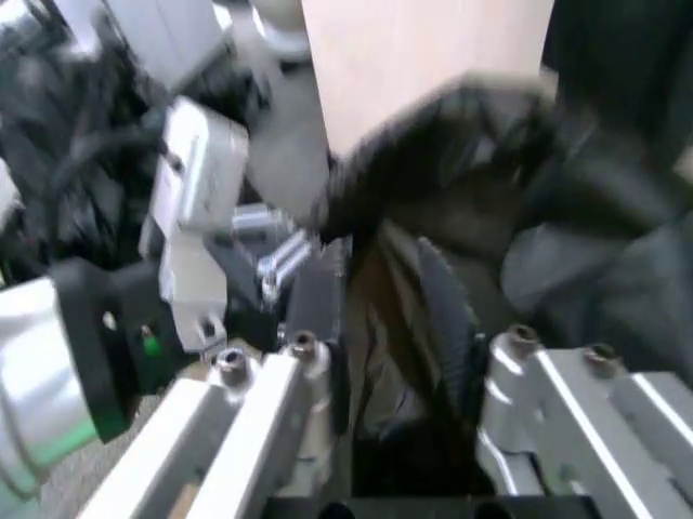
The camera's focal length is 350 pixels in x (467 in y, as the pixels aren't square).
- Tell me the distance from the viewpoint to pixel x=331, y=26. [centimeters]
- 64.3 cm
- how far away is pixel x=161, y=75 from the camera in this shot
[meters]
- 1.021 m
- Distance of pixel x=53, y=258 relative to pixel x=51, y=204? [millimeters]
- 92 mm
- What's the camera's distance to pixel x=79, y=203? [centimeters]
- 75.2 cm
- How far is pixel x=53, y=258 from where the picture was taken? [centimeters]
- 78.6 cm
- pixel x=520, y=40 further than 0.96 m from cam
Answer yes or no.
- no
